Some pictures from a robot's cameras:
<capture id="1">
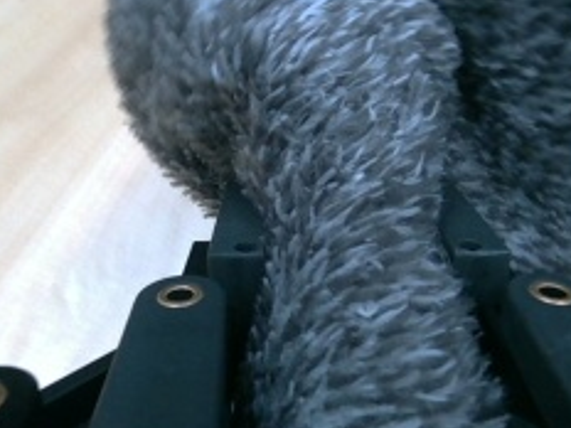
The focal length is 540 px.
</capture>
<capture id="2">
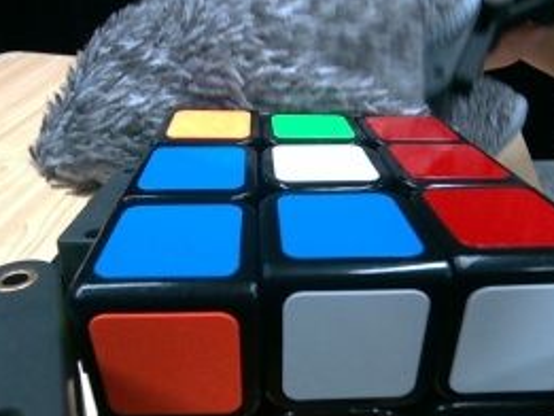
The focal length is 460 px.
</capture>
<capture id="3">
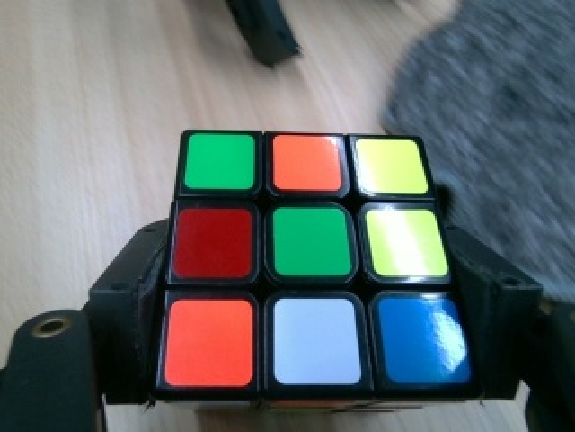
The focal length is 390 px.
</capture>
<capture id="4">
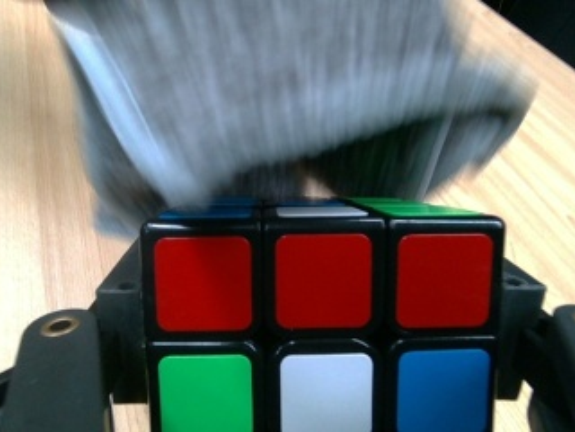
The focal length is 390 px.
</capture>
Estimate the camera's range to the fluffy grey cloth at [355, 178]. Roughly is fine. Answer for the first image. 8 cm
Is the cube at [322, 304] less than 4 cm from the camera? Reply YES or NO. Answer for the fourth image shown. NO
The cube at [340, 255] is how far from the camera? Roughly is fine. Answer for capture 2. 7 cm
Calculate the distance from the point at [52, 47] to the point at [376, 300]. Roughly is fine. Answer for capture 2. 116 cm
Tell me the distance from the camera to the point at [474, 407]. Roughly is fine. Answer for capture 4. 7 cm
